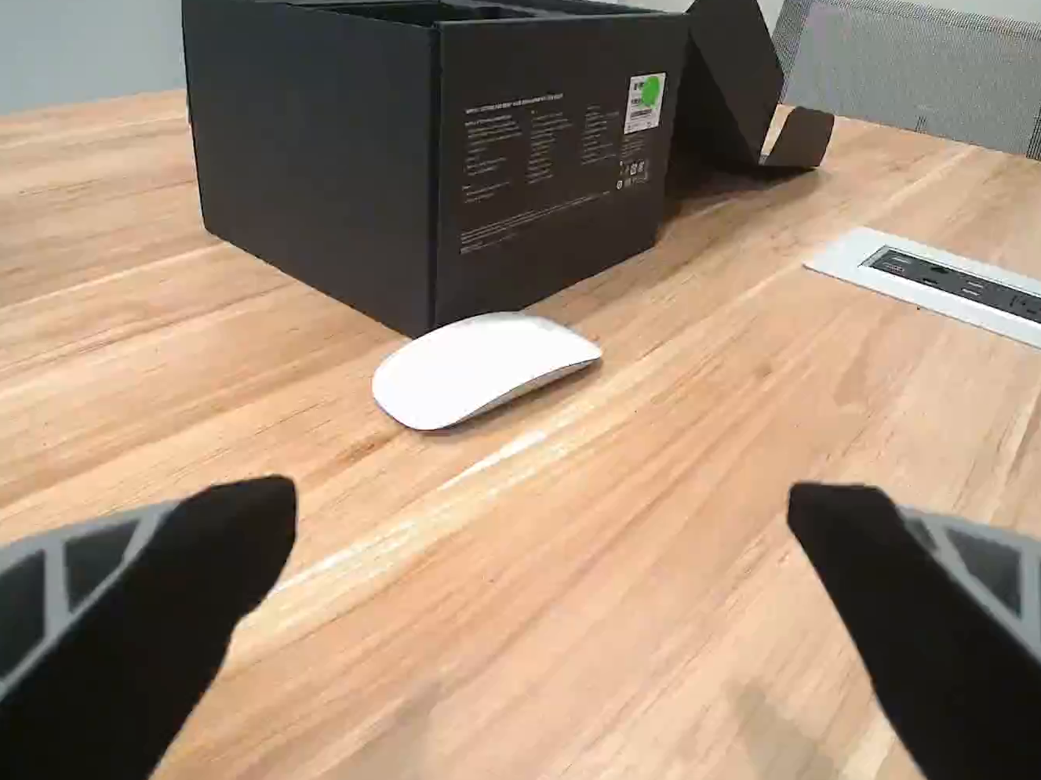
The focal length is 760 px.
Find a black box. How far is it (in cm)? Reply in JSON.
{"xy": [442, 154], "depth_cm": 33.3}
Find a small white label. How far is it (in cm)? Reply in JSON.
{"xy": [644, 95], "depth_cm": 44.5}
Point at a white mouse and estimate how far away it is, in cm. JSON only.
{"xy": [449, 376], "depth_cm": 32.7}
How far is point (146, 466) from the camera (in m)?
0.279
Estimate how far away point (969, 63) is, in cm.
100.0
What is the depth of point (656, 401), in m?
0.346
